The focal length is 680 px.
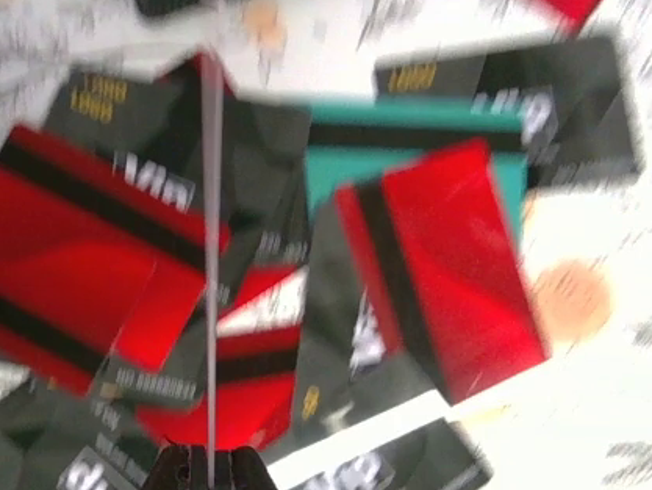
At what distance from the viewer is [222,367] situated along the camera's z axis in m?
0.230

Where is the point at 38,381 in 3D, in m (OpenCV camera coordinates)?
(-0.099, 0.047, 0.221)

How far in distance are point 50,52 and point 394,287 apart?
0.477ft

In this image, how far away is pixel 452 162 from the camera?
0.799 ft

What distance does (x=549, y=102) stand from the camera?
251 mm

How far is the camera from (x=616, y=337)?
0.251 m

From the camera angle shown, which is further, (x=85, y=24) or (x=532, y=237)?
(x=532, y=237)

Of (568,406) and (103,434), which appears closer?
(103,434)

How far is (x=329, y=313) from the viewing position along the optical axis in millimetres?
235

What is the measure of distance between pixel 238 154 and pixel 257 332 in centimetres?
6.1

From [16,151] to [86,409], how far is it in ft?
0.304

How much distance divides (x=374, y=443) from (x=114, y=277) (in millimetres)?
105

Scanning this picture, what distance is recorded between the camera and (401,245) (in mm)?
239

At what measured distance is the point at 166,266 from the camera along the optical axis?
0.742 ft

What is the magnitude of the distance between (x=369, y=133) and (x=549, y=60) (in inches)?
2.66

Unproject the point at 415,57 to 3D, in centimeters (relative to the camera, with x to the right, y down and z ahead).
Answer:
(3.0, -6.5, 24.4)

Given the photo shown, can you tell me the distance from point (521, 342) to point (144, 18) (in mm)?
171

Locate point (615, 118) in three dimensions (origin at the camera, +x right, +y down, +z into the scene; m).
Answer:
(0.097, -0.044, 0.254)

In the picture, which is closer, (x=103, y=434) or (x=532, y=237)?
(x=103, y=434)

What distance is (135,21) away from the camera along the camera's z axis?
231 mm

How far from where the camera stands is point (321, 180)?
23.7 cm
